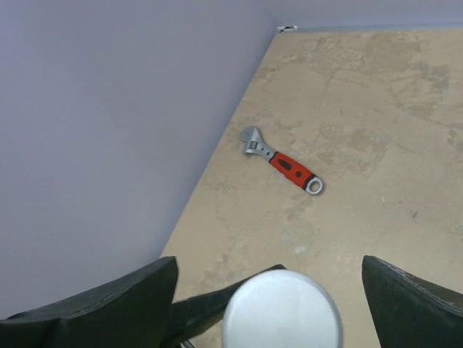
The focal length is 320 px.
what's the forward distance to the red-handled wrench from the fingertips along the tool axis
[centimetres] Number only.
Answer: 36.2
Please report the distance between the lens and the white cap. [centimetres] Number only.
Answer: 11.0
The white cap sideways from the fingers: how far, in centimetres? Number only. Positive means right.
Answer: +0.5
